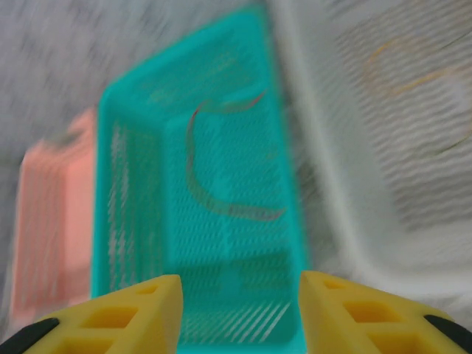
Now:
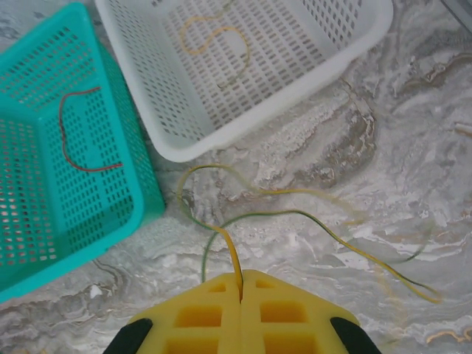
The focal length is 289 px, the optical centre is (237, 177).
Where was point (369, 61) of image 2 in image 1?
out of view
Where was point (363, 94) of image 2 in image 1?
out of view
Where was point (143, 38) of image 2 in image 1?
[323, 67]
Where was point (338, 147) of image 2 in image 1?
out of view
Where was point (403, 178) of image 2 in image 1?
out of view
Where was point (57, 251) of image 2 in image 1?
hidden
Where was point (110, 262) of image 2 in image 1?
hidden
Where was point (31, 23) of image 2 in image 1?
[181, 24]
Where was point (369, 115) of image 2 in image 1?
out of view
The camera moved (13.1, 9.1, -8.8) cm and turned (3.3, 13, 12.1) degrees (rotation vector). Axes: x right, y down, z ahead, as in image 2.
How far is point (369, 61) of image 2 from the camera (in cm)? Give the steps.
In image 1: out of view, so can't triangulate
Depth by eye ≈ 35.4 cm
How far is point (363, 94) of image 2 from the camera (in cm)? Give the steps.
In image 1: out of view, so can't triangulate
Depth by eye ≈ 34.9 cm
